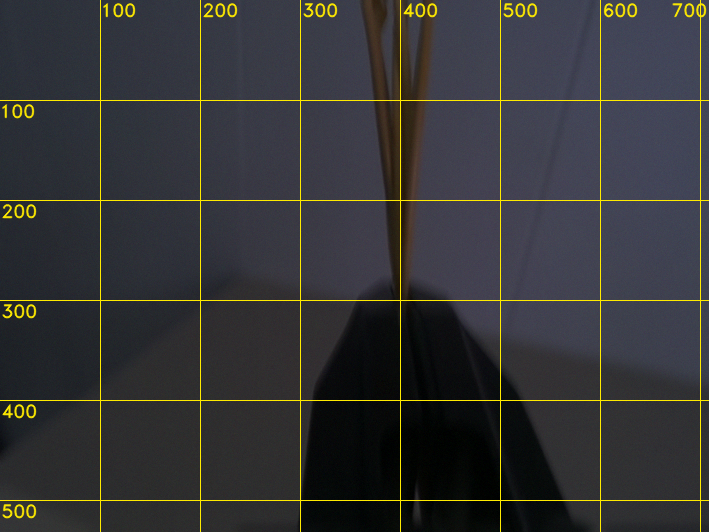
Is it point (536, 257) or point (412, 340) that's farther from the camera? point (536, 257)
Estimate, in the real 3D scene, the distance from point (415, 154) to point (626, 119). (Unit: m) 0.510
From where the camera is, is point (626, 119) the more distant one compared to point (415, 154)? yes
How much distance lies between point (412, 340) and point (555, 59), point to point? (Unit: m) 0.514
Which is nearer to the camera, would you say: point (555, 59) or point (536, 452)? point (536, 452)
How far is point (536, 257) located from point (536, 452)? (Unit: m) 0.551
